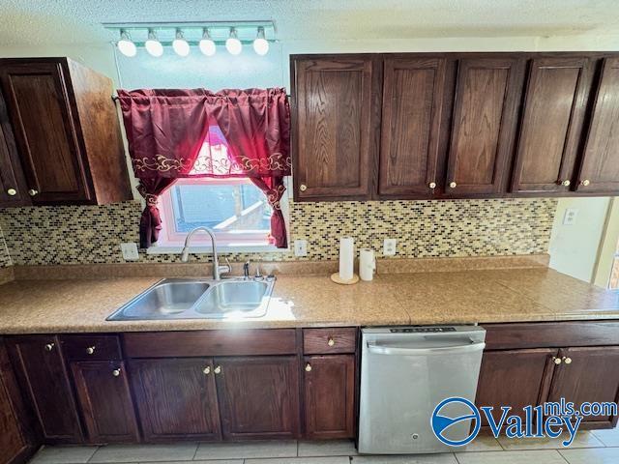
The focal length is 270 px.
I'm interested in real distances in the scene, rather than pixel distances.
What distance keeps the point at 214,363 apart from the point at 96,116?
4.96 feet

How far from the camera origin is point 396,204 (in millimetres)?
1787

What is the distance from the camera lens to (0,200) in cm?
146

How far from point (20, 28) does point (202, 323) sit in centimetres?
181

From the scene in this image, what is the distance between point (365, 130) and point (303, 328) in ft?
3.54

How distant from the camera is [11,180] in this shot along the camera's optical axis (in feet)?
4.75

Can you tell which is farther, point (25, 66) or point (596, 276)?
point (596, 276)

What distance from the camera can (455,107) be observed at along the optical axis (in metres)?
1.39

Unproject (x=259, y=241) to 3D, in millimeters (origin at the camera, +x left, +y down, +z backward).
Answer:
(362, 67, -1927)

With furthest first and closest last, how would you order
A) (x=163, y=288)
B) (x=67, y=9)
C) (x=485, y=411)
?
(x=163, y=288)
(x=485, y=411)
(x=67, y=9)

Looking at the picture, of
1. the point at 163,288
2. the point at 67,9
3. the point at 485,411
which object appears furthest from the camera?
the point at 163,288

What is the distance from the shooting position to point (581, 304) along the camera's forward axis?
1.39m

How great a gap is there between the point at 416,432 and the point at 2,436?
2.14 metres

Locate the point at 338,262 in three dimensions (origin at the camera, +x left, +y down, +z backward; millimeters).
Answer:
(-203, 210, -1830)

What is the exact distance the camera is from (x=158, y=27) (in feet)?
4.66

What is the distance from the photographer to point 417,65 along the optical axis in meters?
1.35

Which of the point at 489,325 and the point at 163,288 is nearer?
the point at 489,325

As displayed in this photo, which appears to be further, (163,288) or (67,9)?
(163,288)

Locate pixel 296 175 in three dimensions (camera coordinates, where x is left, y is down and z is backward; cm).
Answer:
(7, -31, -147)

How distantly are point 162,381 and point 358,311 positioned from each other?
3.60 feet

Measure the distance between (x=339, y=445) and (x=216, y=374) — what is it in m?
0.86

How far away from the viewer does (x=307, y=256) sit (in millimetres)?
1860

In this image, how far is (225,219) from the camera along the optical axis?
1.93m
